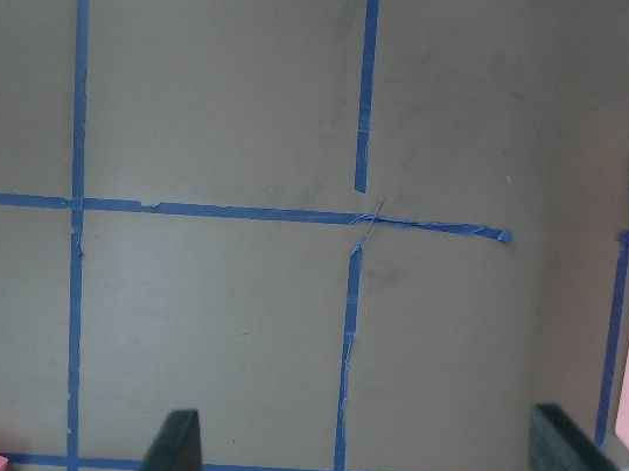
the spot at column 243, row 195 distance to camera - 46.7 centimetres
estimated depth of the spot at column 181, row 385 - 48.8 centimetres
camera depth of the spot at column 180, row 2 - 44.7 centimetres
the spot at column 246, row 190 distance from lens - 46.6 centimetres
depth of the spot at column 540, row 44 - 45.1 centimetres
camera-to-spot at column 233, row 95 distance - 45.7 centimetres
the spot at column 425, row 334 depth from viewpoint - 48.2 centimetres
